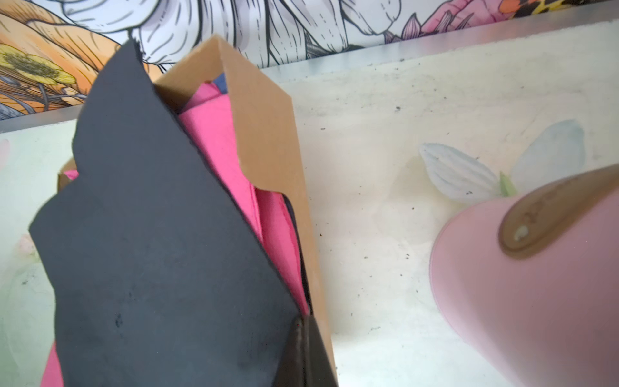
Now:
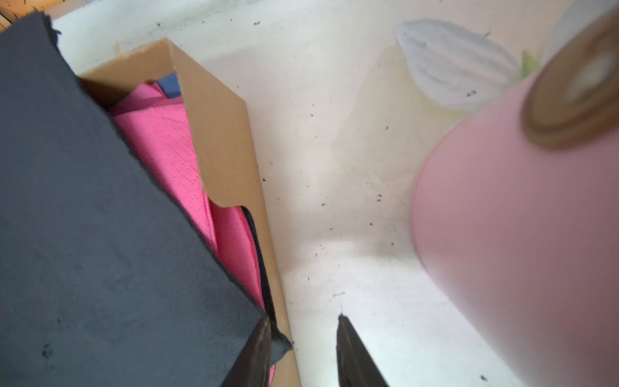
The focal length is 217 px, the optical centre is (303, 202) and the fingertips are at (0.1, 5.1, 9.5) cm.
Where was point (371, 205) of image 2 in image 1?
[401, 261]
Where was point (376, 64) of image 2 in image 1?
[405, 166]
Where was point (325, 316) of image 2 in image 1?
[365, 346]
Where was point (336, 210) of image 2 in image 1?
[375, 263]
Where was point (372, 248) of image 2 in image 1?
[401, 293]
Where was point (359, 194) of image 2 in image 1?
[392, 253]
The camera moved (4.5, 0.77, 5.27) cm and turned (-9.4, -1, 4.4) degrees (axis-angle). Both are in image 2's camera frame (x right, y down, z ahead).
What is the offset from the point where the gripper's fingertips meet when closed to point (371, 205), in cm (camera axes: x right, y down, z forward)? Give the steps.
In image 1: (401, 261)
Lens distortion: small
Without the rotation = (401, 261) rotated by (9.4, 1, -4.4) degrees = (406, 217)
Shift in x = 406 - 371 = 35 px
Pixels from centre = 406 - 303 = 103 px
Depth = (focal length × move right - pixels from centre × move ahead) / shift = (217 × 4.5 - 103 × 5.27) / 35 = (976.5 - 542.81) / 35 = 433.69 / 35 = 12.4 cm
Right of the camera = (x - centre x) × depth / focal length = (371 - 303) × 12.4 / 217 = 3.9 cm
Down from the camera = (y - centre y) × depth / focal length = (205 - 202) × 12.4 / 217 = 0.2 cm
From the fingertips = (right, down, depth) - fingertips = (3.9, 0.2, 12.4) - (0.1, 5.1, 9.5) = (3.8, -4.9, 2.9) cm
Between the fingers? no
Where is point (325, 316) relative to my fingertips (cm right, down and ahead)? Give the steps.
In image 1: (365, 346)
Lens distortion: small
Without the rotation = (365, 346) rotated by (9.4, 1, -4.4) degrees = (372, 295)
Shift in x = 372 - 325 = 47 px
Pixels from centre = 372 - 303 = 69 px
Depth = (focal length × move right - pixels from centre × move ahead) / shift = (217 × 4.5 - 69 × 5.27) / 47 = (976.5 - 363.63) / 47 = 612.87 / 47 = 13.0 cm
Right of the camera ≈ 1.3 cm
Down from the camera ≈ 6.4 cm
From the fingertips = (right, down, depth) - fingertips = (1.3, 6.4, 13.0) - (0.1, 5.1, 9.5) = (1.2, 1.3, 3.5) cm
Between the fingers? no
